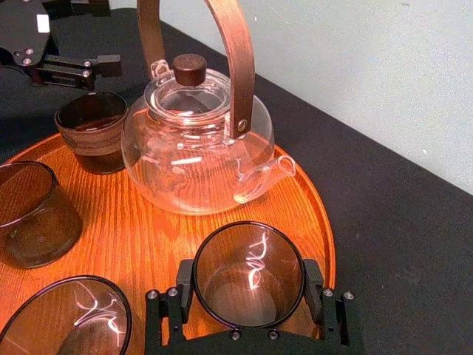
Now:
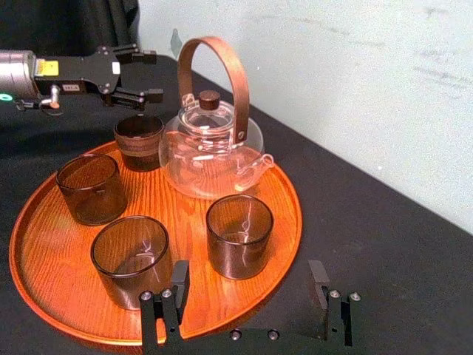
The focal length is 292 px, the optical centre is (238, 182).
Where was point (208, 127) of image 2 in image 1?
[190, 113]
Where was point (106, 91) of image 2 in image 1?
[27, 62]
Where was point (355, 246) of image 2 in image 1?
[411, 278]
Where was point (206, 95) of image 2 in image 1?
[184, 63]
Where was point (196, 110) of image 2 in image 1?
[172, 86]
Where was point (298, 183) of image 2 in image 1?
[319, 180]
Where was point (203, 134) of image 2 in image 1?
[184, 124]
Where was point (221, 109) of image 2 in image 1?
[208, 81]
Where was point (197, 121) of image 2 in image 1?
[175, 103]
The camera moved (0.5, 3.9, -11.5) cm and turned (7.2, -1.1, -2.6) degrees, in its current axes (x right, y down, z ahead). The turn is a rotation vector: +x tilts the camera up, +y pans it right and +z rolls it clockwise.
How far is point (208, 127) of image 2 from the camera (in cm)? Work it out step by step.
In image 1: (190, 113)
Lens distortion: small
With the camera's turn undone = (190, 113) rotated by (-7.2, 1.1, 2.6) degrees = (199, 149)
Shift in y = 149 - 127 = 22 px
Pixels from centre = 149 - 182 = -33 px
Depth = (focal length * move down - pixels from centre * move ahead) / shift = (292 * 3.9 - (-33) * (-11.5)) / 22 = (1138.8 - 379.5) / 22 = 759.3 / 22 = 34.5 cm
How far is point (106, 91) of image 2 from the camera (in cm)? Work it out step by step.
In image 1: (27, 62)
Lens distortion: small
With the camera's turn undone = (27, 62) rotated by (-7.2, 1.1, 2.6) degrees = (49, 96)
Shift in x = 49 - 106 = -57 px
Pixels from centre = 49 - 238 = -189 px
Depth = (focal length * move right - pixels from centre * move ahead) / shift = (292 * 0.5 - (-189) * (-11.5)) / (-57) = (146 - 2173.5) / (-57) = -2027.5 / (-57) = 35.6 cm
